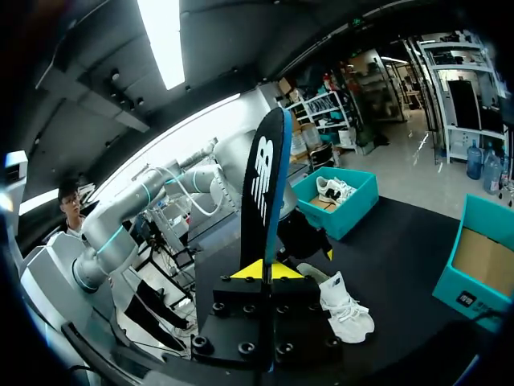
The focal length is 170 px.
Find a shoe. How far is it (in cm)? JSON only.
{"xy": [334, 190], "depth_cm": 76.7}
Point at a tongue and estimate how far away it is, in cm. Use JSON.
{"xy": [334, 293], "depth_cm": 34.6}
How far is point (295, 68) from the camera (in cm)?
375.6
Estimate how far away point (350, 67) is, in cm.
233.0
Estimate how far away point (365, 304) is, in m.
0.34
